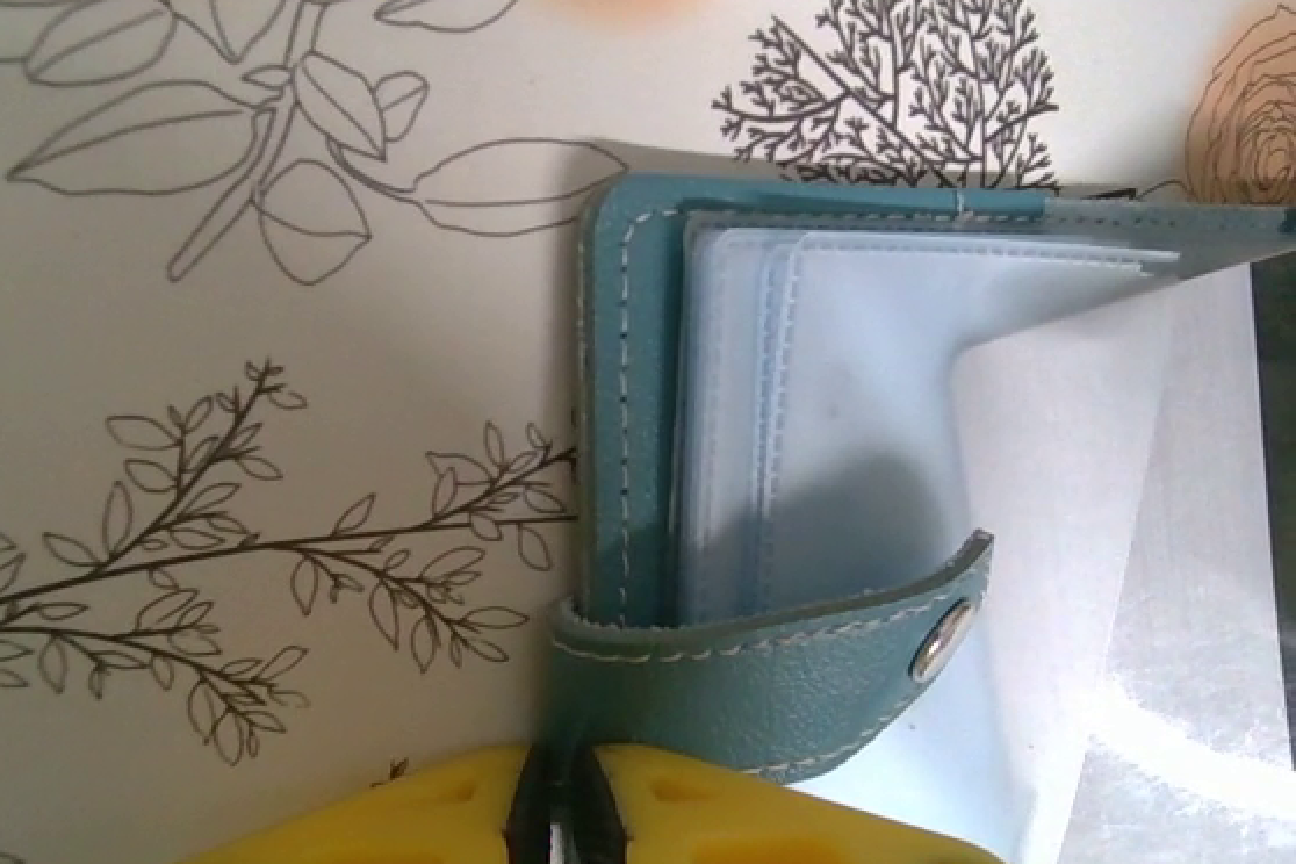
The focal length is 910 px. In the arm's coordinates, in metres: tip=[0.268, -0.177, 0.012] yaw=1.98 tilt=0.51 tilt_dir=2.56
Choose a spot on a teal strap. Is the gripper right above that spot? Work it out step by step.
Teal strap: at (786, 670)
Where the gripper would land: (578, 780)
Error right in the image: about 0.016 m
Error up in the image: about 0.014 m
Image right, in the arm's axes = (cos(yaw), sin(yaw)) = (cos(1.98), sin(1.98)) = (-0.398, 0.917)
Image up, in the arm's axes = (-sin(yaw), cos(yaw)) = (-0.917, -0.398)
Move = error right * image right + error up * image up = 0.016 * (-0.398, 0.917) + 0.014 * (-0.917, -0.398) = (-0.019, 0.009) m
Goal = tip + move = (0.268, -0.177) + (-0.019, 0.009) = (0.249, -0.168) m
Distance to move = sqrt((-0.019)^2 + 0.009^2) = 0.021 m
Lined up (within 0.02 m)? 0.021 >= 0.02, so no
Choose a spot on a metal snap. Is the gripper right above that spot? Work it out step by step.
Metal snap: at (944, 639)
Where the gripper would land: (578, 780)
Error right in the image: about 0.035 m
Error up in the image: about 0.014 m
Image right, in the arm's axes = (cos(yaw), sin(yaw)) = (cos(1.98), sin(1.98)) = (-0.398, 0.917)
Image up, in the arm's axes = (-sin(yaw), cos(yaw)) = (-0.917, -0.398)
Move = error right * image right + error up * image up = 0.035 * (-0.398, 0.917) + 0.014 * (-0.917, -0.398) = (-0.027, 0.027) m
Goal = tip + move = (0.268, -0.177) + (-0.027, 0.027) = (0.241, -0.150) m
Distance to move = sqrt((-0.027)^2 + 0.027^2) = 0.038 m
Lined up (within 0.02 m)? 0.038 >= 0.02, so no
